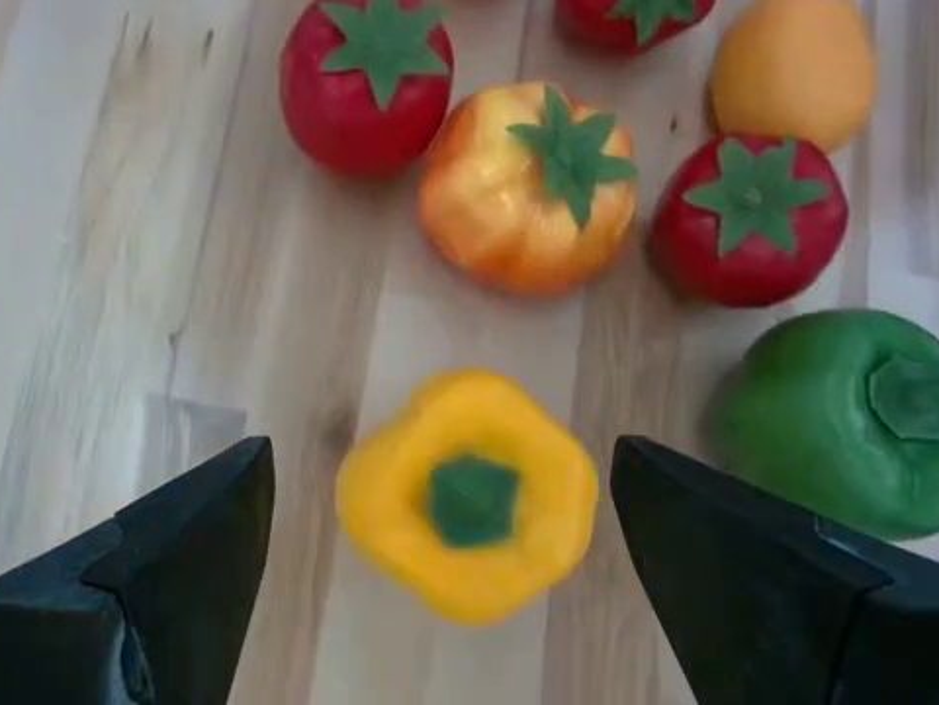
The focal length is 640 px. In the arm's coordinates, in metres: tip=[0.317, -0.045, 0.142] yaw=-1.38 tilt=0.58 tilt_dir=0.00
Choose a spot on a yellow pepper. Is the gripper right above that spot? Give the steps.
Yellow pepper: pixel (468, 482)
Going straight down, the gripper lands at: (389, 482)
Offset right in the picture ≈ 0.021 m
Offset up in the picture ≈ -0.001 m
Picture right, in the arm's axes = (cos(yaw), sin(yaw)) = (cos(-1.38), sin(-1.38)) = (0.190, -0.982)
Picture up, in the arm's axes = (-sin(yaw), cos(yaw)) = (0.982, 0.190)
Move = offset right × picture right + offset up × picture up = 0.021 × (0.190, -0.982) + (-0.001) × (0.982, 0.190) = (0.003, -0.021) m
Goal = tip + move = (0.317, -0.045) + (0.003, -0.021) = (0.320, -0.066) m
Length of the move = √(0.003² + (-0.021)²) = 0.021 m
Lined up (within 0.02 m)? 0.021 ≥ 0.02, so no
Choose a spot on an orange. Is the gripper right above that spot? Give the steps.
Orange: pixel (795, 65)
Going straight down, the gripper lands at: (389, 482)
Offset right in the picture ≈ 0.165 m
Offset up in the picture ≈ 0.162 m
Picture right, in the arm's axes = (cos(yaw), sin(yaw)) = (cos(-1.38), sin(-1.38)) = (0.190, -0.982)
Picture up, in the arm's axes = (-sin(yaw), cos(yaw)) = (0.982, 0.190)
Move = offset right × picture right + offset up × picture up = 0.165 × (0.190, -0.982) + 0.162 × (0.982, 0.190) = (0.190, -0.131) m
Goal = tip + move = (0.317, -0.045) + (0.190, -0.131) = (0.507, -0.176) m
Length of the move = √(0.190² + (-0.131)²) = 0.231 m
Lined up (within 0.02 m)? 0.231 ≥ 0.02, so no
